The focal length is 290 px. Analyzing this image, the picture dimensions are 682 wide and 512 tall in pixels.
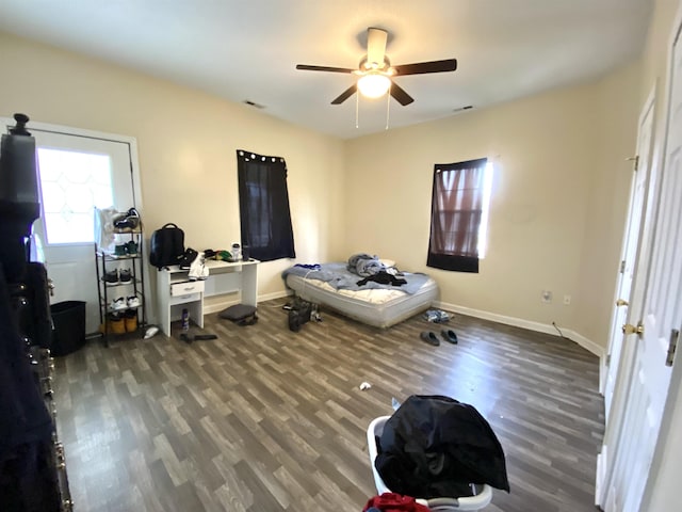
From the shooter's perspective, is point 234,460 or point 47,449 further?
point 234,460

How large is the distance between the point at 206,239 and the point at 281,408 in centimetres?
251

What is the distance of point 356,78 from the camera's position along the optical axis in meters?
2.95

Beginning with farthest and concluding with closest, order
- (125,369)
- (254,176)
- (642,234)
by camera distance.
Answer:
(254,176), (125,369), (642,234)

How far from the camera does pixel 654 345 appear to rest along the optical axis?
3.08 feet

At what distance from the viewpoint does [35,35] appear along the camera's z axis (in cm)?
238

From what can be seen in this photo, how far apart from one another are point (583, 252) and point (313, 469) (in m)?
3.43

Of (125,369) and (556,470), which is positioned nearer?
(556,470)

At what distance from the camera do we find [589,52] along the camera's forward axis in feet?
7.96

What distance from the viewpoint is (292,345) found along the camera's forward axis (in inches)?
118

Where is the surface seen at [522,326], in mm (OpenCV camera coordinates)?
(2277, 888, 3586)

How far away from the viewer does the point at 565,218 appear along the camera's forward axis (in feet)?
10.5

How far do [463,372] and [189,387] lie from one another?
2285 mm

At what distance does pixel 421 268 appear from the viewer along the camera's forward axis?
14.7 ft

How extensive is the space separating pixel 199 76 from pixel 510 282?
433 centimetres

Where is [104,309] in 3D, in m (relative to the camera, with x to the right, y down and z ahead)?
(-2.35, 0.54, 2.85)

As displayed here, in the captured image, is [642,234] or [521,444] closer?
[642,234]

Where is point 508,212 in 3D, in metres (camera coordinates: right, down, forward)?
(2.11, -0.54, 3.60)

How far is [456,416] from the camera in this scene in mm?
1117

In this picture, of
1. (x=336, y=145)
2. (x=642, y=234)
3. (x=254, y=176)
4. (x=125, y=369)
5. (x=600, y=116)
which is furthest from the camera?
(x=336, y=145)

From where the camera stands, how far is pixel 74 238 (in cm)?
277

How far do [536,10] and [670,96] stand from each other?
4.41ft

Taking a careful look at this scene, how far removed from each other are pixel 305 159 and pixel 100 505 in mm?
4417
